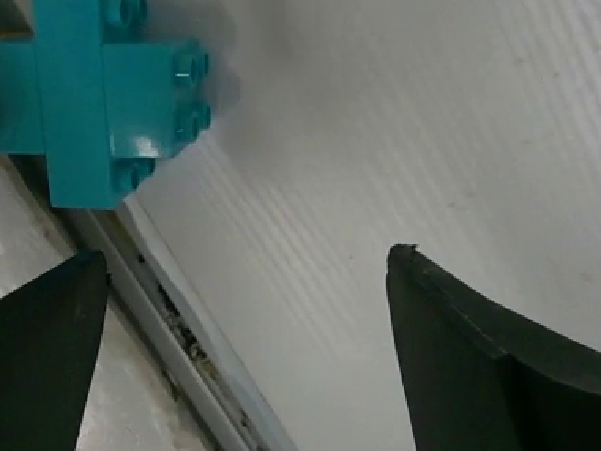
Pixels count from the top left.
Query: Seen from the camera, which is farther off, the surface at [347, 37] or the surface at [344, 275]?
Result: surface at [344, 275]
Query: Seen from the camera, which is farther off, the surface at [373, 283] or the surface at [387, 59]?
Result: surface at [373, 283]
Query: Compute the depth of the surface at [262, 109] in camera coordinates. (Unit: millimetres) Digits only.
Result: 194
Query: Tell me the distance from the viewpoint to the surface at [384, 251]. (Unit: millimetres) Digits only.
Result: 209
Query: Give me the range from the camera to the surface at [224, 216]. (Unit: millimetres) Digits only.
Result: 211
